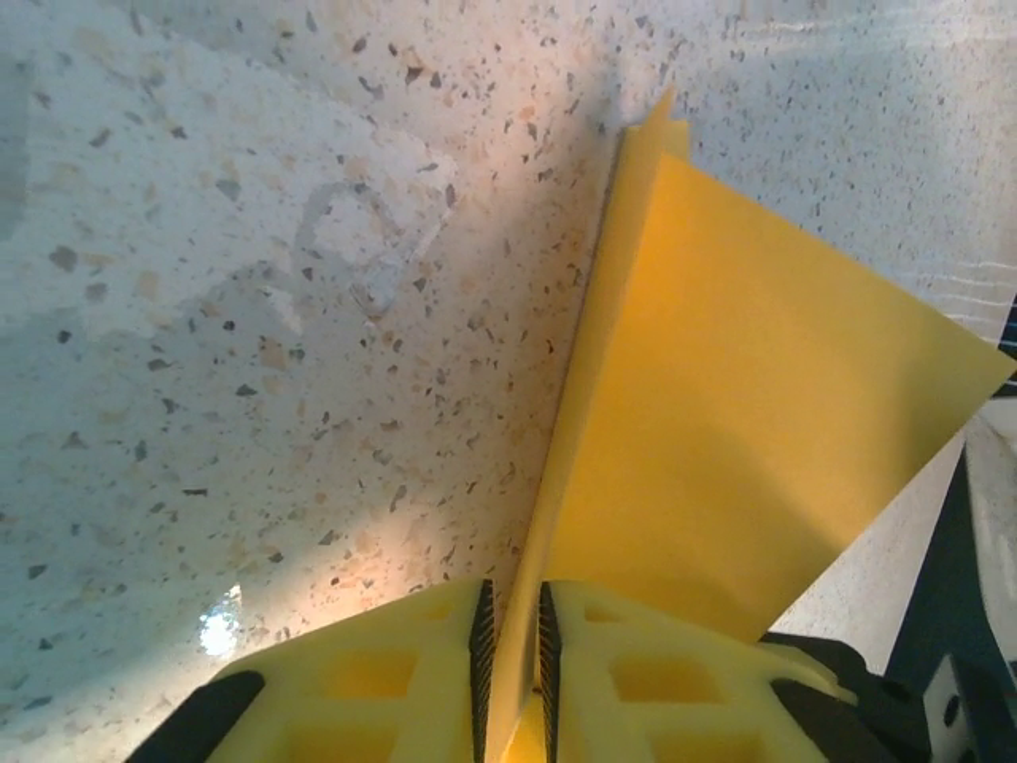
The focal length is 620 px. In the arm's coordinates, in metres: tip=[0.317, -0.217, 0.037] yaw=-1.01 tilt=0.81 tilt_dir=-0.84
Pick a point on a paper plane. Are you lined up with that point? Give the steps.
Paper plane: at (747, 429)
Spot straight below the gripper: (404, 532)
Gap right in the image ≈ 0.060 m
Gap up in the image ≈ 0.012 m
Image right, in the arm's axes = (cos(yaw), sin(yaw)) = (cos(-1.01), sin(-1.01)) = (0.532, -0.847)
Image up, in the arm's axes = (-sin(yaw), cos(yaw)) = (0.847, 0.532)
Move = gap right * image right + gap up * image up = 0.060 * (0.532, -0.847) + 0.012 * (0.847, 0.532) = (0.042, -0.044) m
Goal = tip + move = (0.317, -0.217) + (0.042, -0.044) = (0.359, -0.261) m
Length of the move = sqrt(0.042^2 + (-0.044)^2) = 0.061 m
Lined up (within 0.02 m)? 0.061 >= 0.02, so no
